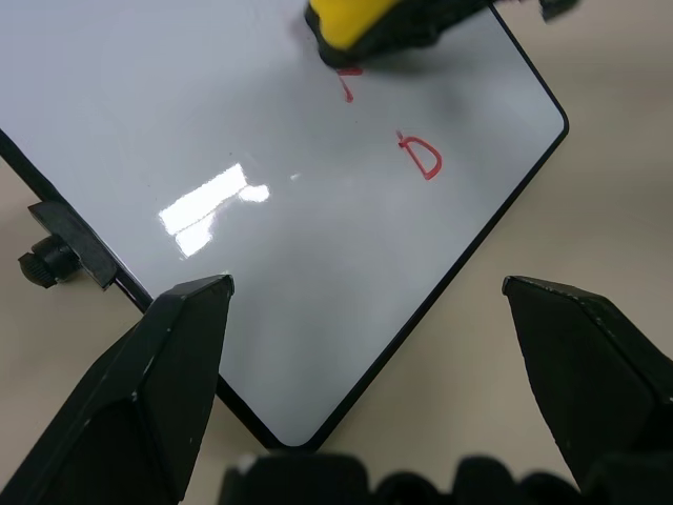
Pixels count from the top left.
Range to the surface at x=500, y=187, in millimeters? -> That's 203 mm.
Range to the short red stroke near x=348, y=97, in millimeters? -> That's 167 mm.
Range to the surface at x=238, y=146, in millimeters? -> That's 139 mm.
Range to the surface at x=345, y=374, in millimeters? -> That's 143 mm.
Range to the surface at x=345, y=113, in millimeters? -> That's 164 mm.
